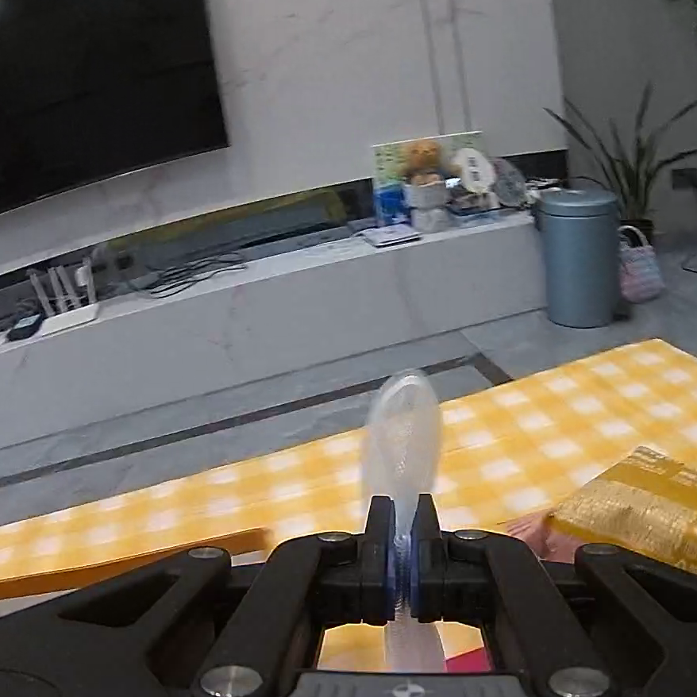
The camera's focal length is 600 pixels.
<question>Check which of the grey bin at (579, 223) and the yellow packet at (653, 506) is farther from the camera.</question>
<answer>The grey bin</answer>
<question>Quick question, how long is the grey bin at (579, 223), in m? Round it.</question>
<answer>0.42 m</answer>
